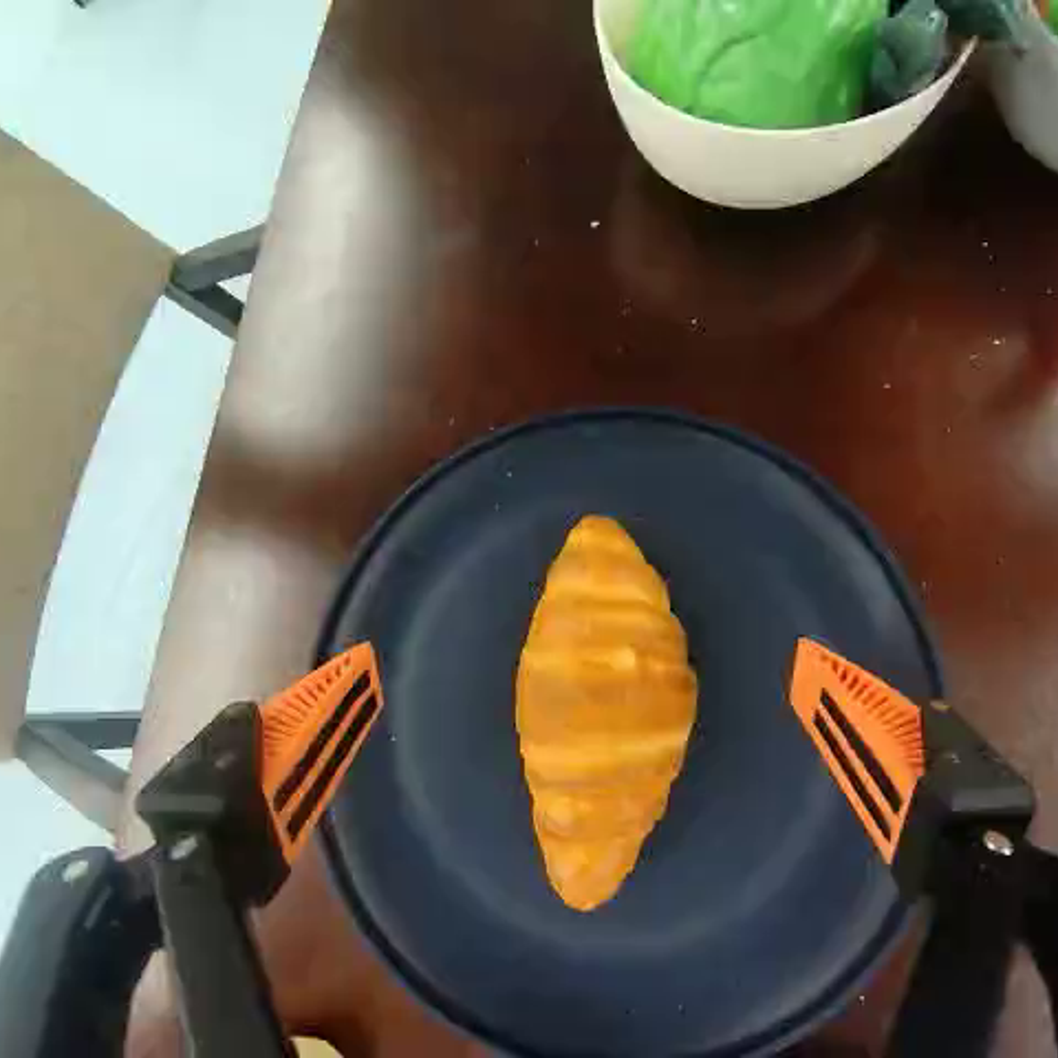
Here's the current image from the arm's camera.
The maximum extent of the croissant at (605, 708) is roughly 14.0 centimetres.
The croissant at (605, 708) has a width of 6.5 centimetres.
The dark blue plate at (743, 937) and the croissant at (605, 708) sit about 10.7 centimetres from each other.
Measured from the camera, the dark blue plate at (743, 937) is 19.6 centimetres away.
